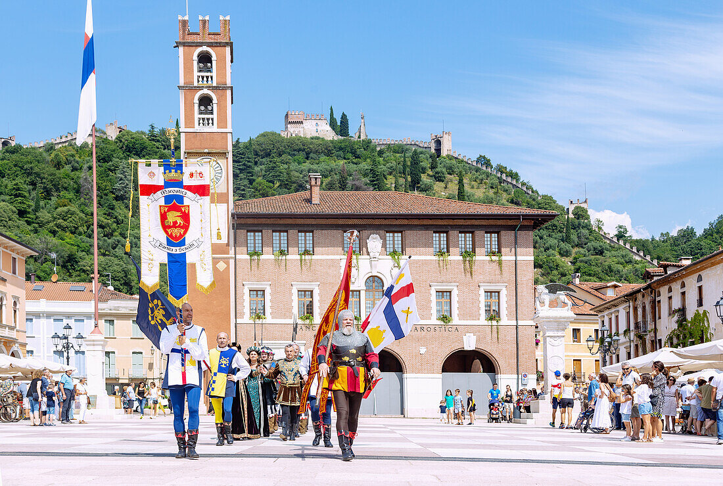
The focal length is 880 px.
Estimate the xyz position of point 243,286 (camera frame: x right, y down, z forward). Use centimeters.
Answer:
(-621, 226, 4653)

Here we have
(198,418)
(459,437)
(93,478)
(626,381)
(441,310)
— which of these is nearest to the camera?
(93,478)

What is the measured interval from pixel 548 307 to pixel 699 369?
14324mm

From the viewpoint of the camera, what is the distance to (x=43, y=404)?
26547mm

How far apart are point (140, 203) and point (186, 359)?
573 inches

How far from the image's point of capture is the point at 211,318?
4562cm

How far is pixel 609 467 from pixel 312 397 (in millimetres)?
7927

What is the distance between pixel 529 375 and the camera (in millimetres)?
47062

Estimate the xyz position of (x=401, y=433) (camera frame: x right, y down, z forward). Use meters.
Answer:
(0.95, 4.45, 20.70)

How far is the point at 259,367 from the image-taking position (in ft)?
52.7

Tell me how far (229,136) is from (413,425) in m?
23.9

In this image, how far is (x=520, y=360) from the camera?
155 feet

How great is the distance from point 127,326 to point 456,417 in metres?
48.9

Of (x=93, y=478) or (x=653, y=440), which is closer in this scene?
(x=93, y=478)

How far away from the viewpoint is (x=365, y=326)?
21.5 metres

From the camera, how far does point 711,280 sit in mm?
46312

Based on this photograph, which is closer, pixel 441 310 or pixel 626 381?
pixel 626 381

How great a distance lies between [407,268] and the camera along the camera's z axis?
72.9ft

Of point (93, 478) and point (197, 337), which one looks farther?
point (197, 337)

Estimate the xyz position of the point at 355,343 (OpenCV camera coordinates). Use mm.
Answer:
(-82, 1331, 11672)

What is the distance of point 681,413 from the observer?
25750mm

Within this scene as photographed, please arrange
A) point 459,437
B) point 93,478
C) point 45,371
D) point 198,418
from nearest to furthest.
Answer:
point 93,478
point 198,418
point 459,437
point 45,371

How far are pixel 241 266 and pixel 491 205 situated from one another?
577 inches
